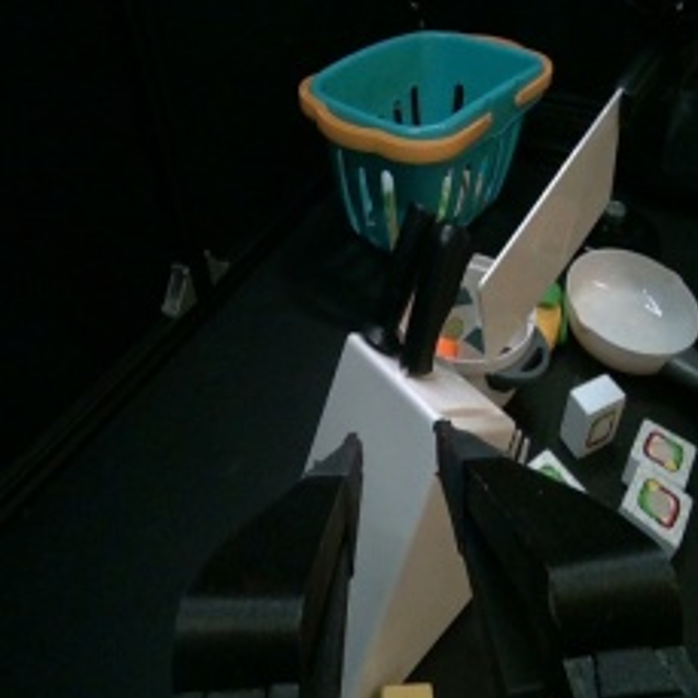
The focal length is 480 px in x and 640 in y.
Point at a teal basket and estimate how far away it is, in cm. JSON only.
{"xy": [455, 141], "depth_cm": 43.1}
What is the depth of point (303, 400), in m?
0.40
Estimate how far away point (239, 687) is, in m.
0.07
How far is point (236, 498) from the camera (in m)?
0.35
